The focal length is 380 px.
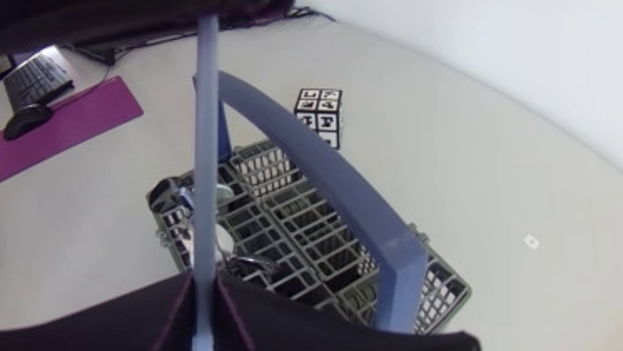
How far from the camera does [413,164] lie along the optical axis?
49.4cm

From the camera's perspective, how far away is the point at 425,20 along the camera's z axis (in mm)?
715

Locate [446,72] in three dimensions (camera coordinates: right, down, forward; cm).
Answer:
(27.1, -19.3, 68.9)

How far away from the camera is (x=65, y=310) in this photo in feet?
1.083

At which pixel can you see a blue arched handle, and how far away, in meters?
(333, 171), 0.156 meters

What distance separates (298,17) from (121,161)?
655mm

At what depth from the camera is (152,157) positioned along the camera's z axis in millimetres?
532

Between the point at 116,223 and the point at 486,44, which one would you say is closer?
the point at 116,223

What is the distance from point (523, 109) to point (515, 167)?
6.89 inches

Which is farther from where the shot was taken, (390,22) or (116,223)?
(390,22)

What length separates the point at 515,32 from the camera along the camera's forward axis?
22.06 inches

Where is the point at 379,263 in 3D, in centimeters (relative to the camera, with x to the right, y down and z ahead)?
(2.6, 3.1, 13.4)

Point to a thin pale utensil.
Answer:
(202,149)

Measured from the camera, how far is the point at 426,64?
717mm

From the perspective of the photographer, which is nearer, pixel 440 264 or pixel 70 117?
pixel 440 264

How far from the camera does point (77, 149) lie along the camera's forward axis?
567 mm

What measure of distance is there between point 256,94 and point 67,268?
1.128 ft

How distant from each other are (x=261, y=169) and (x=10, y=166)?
551mm

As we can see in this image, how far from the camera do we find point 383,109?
59.8cm
